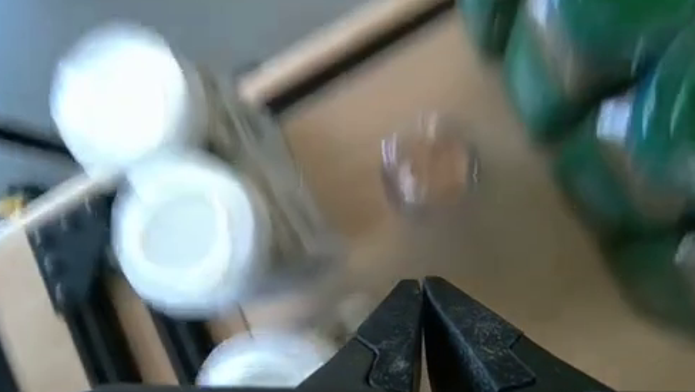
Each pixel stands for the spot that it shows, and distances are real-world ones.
Distance, point (687, 234) to point (24, 238)?
14.8 inches.
What's the z-distance of point (24, 238) from the camera?
12.8 inches.
If I'm looking through this camera, how far away is point (201, 4)?
48.5 inches.
Point (36, 141) and point (124, 302): which is further from the camera?
Point (124, 302).
